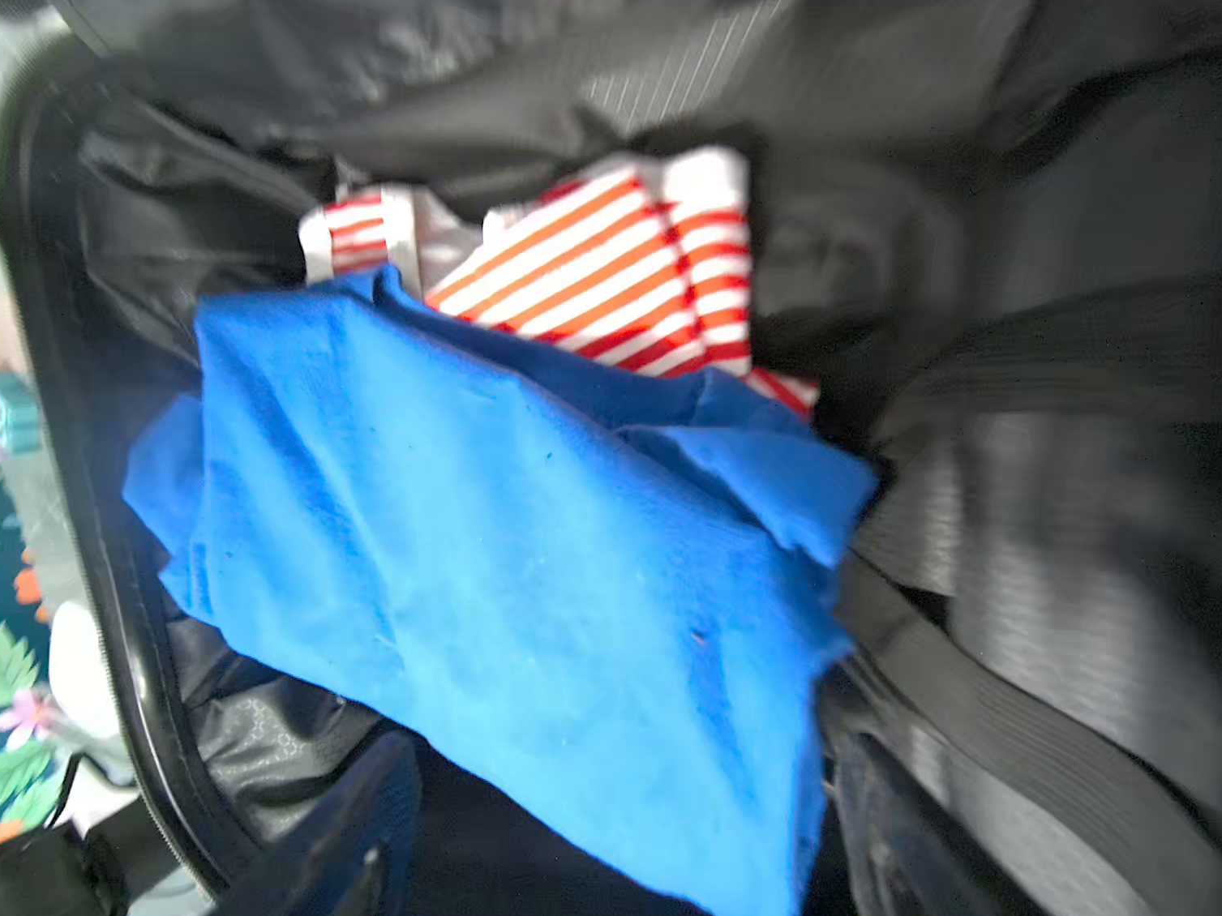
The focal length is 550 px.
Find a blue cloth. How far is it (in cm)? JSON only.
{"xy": [514, 539], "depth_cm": 17.1}
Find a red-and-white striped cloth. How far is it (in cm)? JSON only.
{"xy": [611, 272], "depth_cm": 17.8}
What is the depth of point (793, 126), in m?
0.149
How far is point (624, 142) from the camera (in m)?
0.172
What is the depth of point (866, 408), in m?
0.161
